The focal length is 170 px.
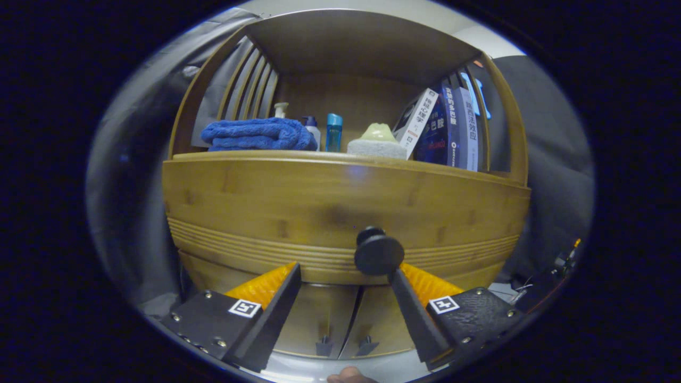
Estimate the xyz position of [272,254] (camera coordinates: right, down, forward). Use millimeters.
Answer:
(-66, 59, 143)

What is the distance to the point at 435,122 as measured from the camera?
349 mm

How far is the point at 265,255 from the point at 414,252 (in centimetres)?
14.1

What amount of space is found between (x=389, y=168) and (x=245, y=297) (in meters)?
0.153

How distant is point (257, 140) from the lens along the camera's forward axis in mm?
202

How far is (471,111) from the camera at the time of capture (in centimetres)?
26.7

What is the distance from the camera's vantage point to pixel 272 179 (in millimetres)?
139

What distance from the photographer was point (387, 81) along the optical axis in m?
0.454

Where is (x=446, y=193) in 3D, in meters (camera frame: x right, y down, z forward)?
(0.097, -0.005, 0.146)

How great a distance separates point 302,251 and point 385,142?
15.2 cm

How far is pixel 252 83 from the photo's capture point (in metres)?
0.288

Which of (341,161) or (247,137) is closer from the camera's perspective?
(341,161)

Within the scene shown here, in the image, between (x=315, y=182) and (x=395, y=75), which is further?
(x=395, y=75)

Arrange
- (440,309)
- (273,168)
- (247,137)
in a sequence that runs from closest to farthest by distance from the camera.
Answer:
1. (440,309)
2. (273,168)
3. (247,137)

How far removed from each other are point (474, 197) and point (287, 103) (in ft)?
1.568

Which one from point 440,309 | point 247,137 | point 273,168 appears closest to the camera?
point 440,309

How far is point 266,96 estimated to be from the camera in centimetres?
40.0

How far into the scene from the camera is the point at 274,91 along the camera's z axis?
0.432m

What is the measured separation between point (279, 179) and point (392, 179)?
9.5cm

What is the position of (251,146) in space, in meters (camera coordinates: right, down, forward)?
(-0.126, -0.081, 0.203)

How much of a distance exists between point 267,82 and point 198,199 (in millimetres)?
451

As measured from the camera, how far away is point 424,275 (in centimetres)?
10.9

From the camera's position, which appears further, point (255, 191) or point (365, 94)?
point (365, 94)
